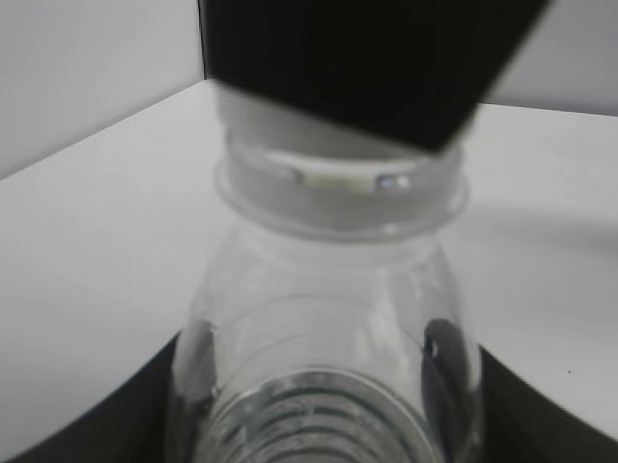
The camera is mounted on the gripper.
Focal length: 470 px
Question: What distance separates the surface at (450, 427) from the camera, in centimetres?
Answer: Approximately 10.1 cm.

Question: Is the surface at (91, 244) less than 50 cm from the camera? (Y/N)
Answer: Y

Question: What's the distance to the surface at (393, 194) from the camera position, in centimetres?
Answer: The depth is 39.4 cm.

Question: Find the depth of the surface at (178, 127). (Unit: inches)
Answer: 20.4 in from the camera.

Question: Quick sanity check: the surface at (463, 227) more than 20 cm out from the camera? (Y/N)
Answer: Y

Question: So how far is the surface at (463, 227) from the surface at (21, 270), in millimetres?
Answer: About 301 mm apart.

